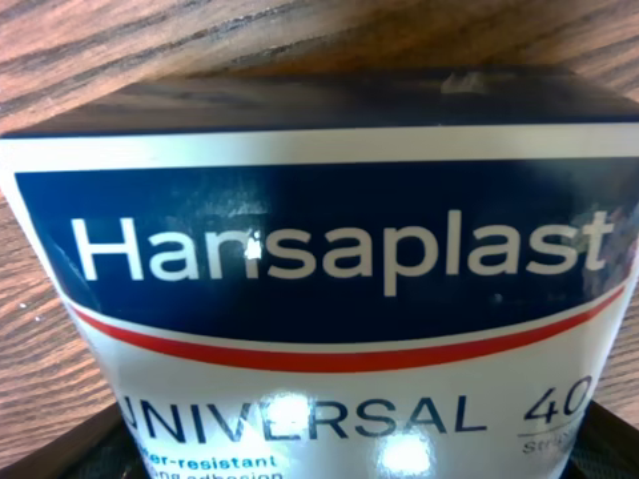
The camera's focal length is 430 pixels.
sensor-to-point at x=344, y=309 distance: 5 cm.
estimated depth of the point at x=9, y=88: 9 cm.
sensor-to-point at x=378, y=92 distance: 6 cm.
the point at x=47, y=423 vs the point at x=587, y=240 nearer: The point at x=587, y=240.
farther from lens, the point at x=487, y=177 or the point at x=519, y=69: The point at x=519, y=69.
